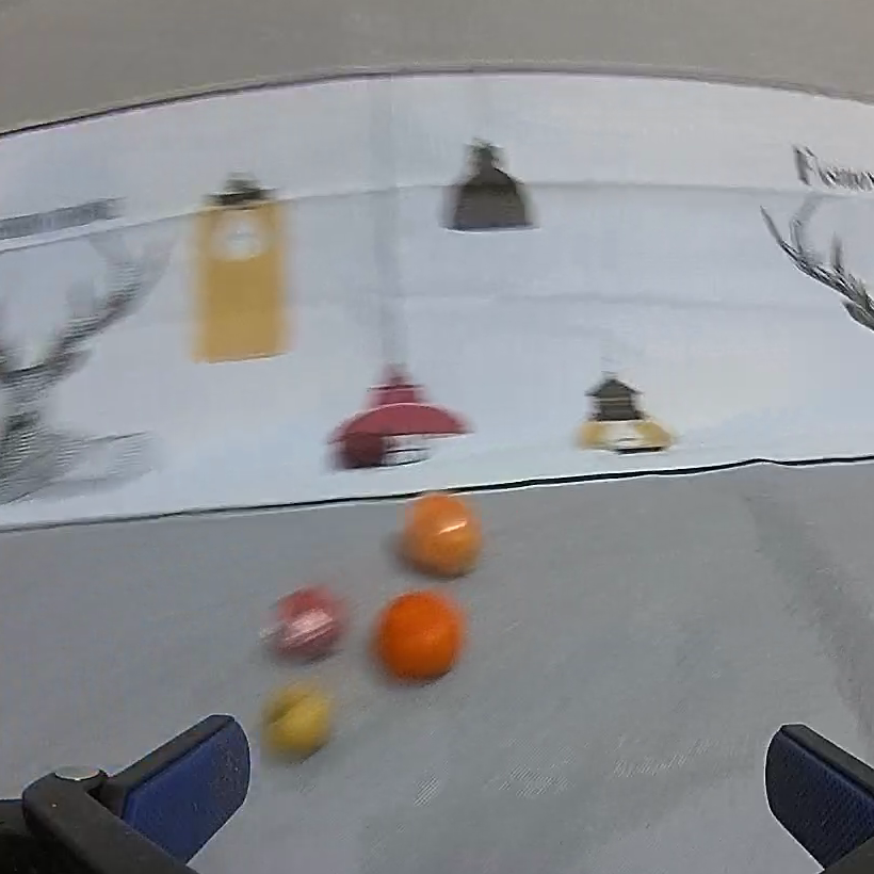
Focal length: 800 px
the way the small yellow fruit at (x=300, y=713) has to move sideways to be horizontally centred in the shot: right.
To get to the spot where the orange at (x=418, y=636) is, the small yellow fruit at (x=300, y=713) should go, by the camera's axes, 0.041 m to the right, 0.025 m up and 0.033 m forward.
